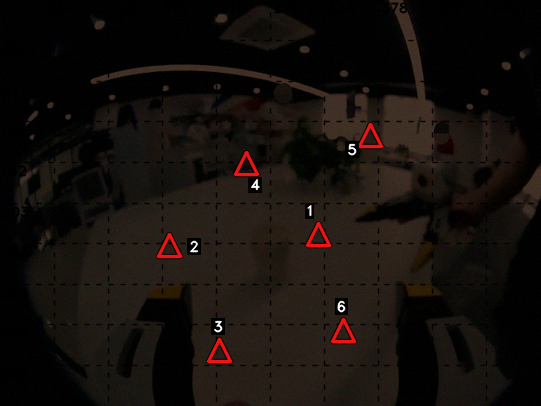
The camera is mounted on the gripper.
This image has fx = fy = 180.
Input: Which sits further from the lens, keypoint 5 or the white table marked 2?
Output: keypoint 5
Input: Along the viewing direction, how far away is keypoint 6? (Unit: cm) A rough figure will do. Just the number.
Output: 24
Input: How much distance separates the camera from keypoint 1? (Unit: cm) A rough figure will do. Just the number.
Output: 52
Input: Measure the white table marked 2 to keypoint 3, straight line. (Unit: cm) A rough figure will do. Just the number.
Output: 36
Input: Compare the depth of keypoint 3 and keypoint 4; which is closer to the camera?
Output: keypoint 3
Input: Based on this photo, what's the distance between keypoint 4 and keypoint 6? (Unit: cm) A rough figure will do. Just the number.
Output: 304
